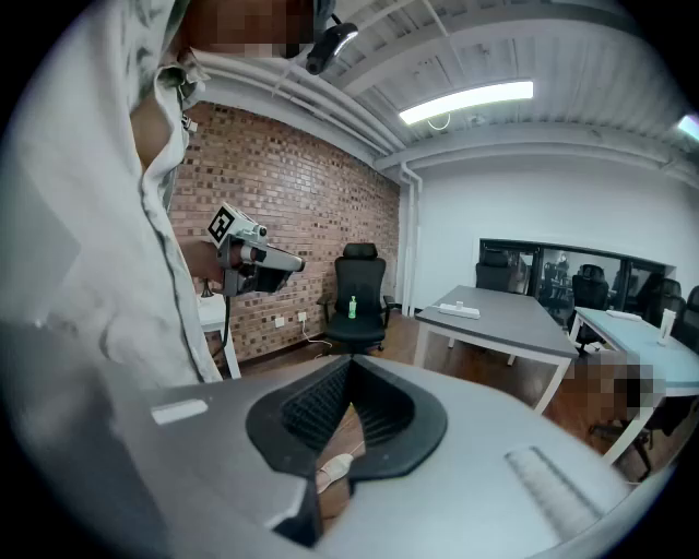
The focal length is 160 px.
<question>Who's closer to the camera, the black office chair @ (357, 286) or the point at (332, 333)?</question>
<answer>point at (332, 333)</answer>
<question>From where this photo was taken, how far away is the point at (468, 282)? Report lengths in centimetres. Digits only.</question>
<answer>213.0</answer>
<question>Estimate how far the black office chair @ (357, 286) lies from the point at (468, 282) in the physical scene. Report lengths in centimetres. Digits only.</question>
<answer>171.1</answer>
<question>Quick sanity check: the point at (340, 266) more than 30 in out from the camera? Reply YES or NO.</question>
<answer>YES</answer>
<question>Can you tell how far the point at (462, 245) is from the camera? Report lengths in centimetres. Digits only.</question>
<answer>214.5</answer>
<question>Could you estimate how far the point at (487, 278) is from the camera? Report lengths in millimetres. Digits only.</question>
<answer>1824</answer>
